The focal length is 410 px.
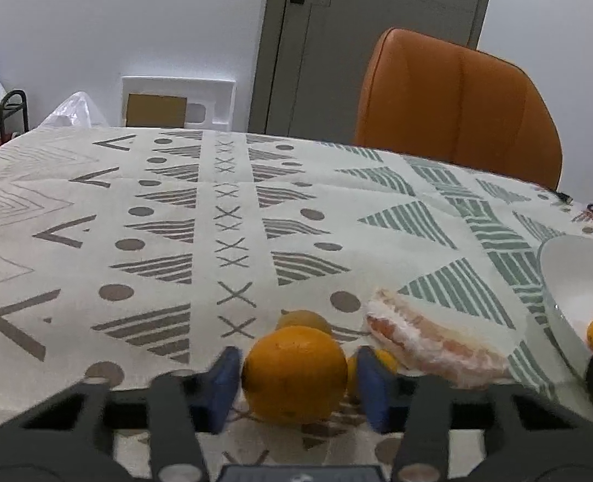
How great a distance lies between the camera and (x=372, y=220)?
0.31 m

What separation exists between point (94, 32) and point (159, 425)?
169.9 centimetres

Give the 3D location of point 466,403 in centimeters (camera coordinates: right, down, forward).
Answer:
(4.2, 3.9, 8.7)

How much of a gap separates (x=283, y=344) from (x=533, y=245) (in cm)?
29.3

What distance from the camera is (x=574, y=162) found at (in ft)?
3.22

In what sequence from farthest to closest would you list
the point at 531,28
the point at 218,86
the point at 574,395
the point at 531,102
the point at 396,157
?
the point at 218,86
the point at 531,28
the point at 531,102
the point at 396,157
the point at 574,395

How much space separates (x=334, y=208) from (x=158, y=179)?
0.474ft

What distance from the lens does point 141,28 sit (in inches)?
52.83

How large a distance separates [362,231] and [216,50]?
4.585ft

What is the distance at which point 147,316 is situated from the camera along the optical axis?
0.19 m

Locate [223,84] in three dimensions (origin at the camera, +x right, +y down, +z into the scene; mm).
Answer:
(-283, -612, 1489)

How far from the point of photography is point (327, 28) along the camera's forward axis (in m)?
1.42

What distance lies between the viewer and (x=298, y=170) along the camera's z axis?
0.36m

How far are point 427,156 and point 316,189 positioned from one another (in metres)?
0.44

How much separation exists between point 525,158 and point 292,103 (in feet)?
3.45

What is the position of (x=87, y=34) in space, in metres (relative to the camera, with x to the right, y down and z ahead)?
(-0.826, -0.827, 1.315)

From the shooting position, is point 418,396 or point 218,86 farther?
point 218,86

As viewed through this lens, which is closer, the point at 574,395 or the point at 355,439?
the point at 355,439

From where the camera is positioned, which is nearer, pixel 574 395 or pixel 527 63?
pixel 574 395

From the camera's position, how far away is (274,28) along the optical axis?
140.7 cm

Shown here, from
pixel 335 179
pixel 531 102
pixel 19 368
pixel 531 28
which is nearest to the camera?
pixel 19 368

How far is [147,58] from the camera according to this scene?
4.633ft

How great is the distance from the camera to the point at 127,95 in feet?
4.72
